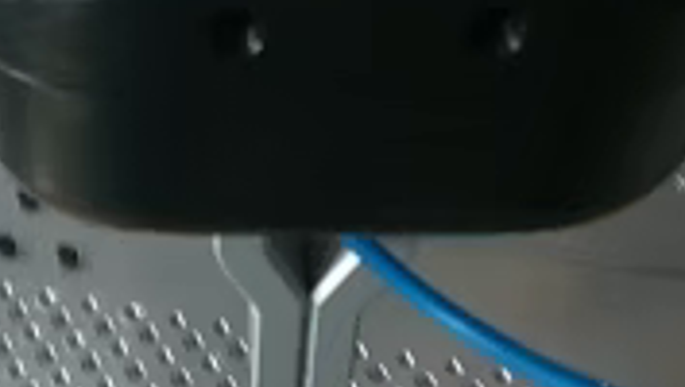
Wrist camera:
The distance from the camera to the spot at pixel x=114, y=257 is 52.6 cm.
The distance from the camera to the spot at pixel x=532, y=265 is 53.1 cm.
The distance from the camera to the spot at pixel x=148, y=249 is 52.9 cm.
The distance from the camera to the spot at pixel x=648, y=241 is 54.3 cm.
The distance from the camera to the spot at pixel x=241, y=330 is 50.1 cm.
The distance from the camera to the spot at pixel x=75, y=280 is 51.5 cm.
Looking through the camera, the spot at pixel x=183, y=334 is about 49.8 cm away.
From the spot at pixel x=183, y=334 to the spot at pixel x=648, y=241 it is 21.1 cm.
